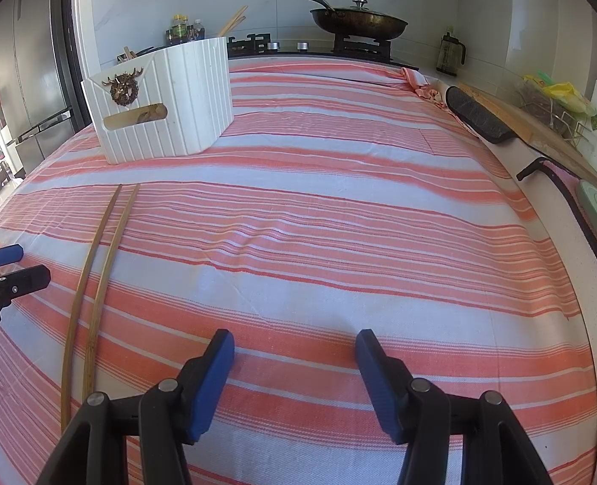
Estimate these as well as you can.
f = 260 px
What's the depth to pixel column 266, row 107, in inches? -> Roughly 14.0 in.
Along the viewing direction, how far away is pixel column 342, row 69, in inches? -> 20.1 in from the camera.
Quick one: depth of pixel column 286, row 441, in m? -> It's 0.086 m away.
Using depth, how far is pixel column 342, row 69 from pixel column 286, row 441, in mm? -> Approximately 656 mm.
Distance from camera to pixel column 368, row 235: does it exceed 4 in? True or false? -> True.
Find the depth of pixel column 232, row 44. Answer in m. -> It's roughly 0.729 m from the lens.
